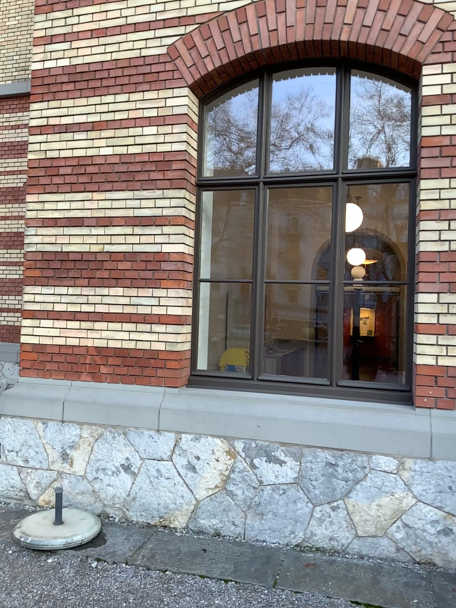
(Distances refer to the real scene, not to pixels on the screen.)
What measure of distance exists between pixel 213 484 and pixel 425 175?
2.63m

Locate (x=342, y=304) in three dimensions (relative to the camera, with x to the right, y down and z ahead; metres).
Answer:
(0.87, 0.05, 3.82)

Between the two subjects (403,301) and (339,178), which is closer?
(403,301)

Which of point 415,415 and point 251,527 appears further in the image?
point 251,527

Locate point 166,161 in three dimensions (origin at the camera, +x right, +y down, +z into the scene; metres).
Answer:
(-0.48, -1.07, 3.97)

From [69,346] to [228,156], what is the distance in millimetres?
2145

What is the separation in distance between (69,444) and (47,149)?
96.6 inches

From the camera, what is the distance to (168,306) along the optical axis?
392 centimetres

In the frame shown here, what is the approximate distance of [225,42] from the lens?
3857 mm

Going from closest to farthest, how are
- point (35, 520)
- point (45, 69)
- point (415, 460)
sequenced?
point (415, 460) → point (35, 520) → point (45, 69)

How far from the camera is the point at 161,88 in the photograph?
4008mm

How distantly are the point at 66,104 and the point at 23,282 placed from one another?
1.54 metres

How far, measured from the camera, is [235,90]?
414 centimetres

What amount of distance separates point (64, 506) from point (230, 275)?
7.46ft

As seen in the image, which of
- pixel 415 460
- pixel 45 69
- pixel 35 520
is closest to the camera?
pixel 415 460

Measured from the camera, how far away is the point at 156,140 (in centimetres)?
400

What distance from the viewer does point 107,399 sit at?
3.95 m

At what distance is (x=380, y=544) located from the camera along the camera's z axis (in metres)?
3.34

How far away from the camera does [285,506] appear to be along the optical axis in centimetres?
352

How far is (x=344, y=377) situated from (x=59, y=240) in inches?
101

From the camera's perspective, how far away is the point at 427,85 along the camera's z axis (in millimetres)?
3441

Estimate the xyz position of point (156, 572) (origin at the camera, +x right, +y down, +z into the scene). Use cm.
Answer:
(-43, 168, 308)

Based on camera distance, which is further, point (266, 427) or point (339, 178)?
point (339, 178)
